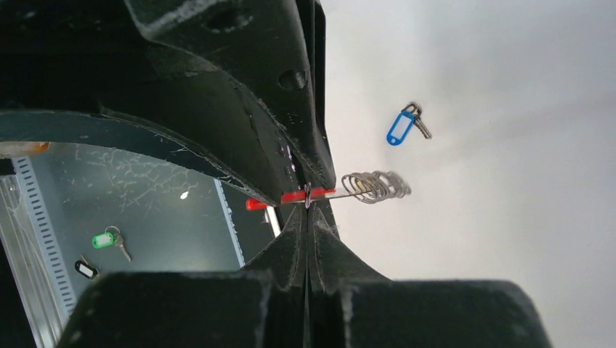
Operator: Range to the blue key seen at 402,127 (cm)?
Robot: 42.1 centimeters
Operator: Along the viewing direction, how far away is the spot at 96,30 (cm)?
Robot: 6.6 centimeters
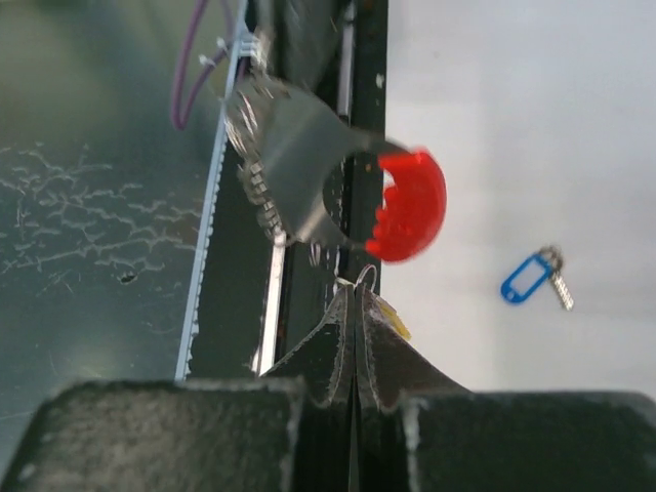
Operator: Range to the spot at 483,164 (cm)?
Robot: 39.7 centimeters
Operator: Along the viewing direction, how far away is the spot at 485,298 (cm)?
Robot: 35.6 centimeters
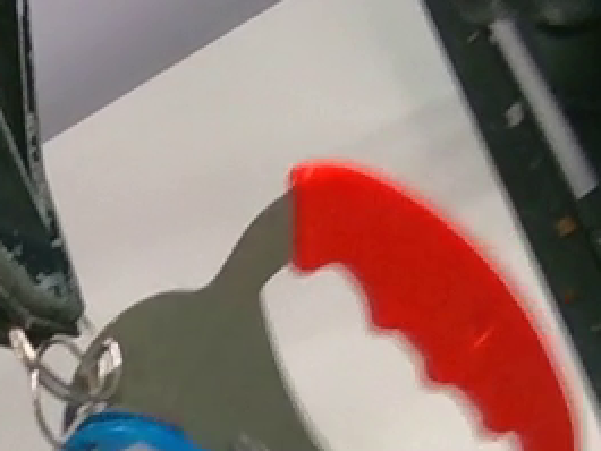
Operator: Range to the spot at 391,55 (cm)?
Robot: 70.4 centimeters
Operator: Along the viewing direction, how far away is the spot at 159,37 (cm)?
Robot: 87.9 centimeters
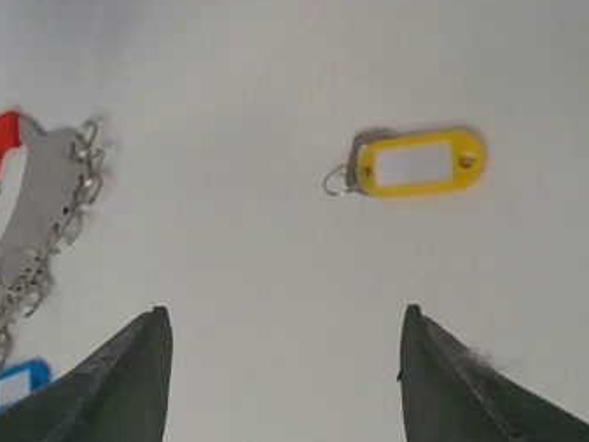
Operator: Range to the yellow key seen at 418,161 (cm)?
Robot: 28.4 centimeters
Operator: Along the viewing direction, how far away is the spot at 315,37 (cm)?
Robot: 31.4 centimeters
